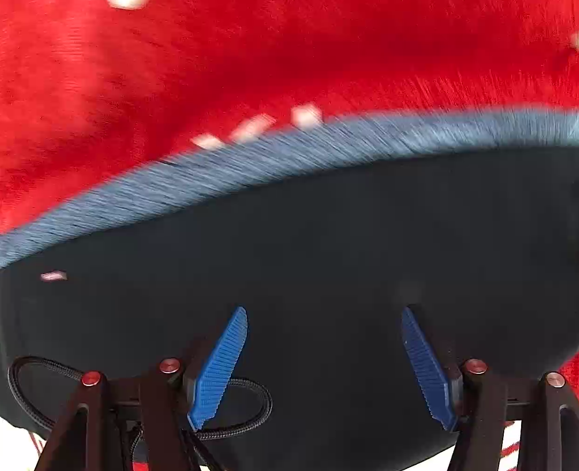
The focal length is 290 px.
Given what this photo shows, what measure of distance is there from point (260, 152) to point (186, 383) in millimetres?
133

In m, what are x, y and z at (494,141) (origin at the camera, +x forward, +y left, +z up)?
(0.143, -0.130, 0.061)

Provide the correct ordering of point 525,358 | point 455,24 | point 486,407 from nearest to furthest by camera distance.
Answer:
point 486,407 < point 525,358 < point 455,24

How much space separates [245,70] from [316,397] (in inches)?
8.40

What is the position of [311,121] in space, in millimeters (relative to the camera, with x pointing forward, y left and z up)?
(171, -13, 72)

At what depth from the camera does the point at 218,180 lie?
6.61 inches

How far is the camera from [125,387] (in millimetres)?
71

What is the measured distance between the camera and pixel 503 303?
11.8cm

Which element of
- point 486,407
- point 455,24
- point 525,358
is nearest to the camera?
point 486,407

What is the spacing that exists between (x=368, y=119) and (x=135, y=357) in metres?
0.200

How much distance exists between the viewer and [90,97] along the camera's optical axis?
16.0 cm

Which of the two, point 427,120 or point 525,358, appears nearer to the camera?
point 525,358

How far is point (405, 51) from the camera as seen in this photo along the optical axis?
0.566 feet

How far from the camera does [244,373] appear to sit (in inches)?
5.29

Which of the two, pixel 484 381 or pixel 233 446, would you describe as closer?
pixel 484 381

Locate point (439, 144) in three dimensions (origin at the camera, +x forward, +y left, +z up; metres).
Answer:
(0.146, -0.087, 0.054)

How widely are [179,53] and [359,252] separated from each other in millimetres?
168

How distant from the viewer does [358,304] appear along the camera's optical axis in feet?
0.436

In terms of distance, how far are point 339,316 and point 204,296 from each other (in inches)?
2.85

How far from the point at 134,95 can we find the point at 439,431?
0.291 meters

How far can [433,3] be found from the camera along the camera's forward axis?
0.129m

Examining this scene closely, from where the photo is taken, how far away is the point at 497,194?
0.133m
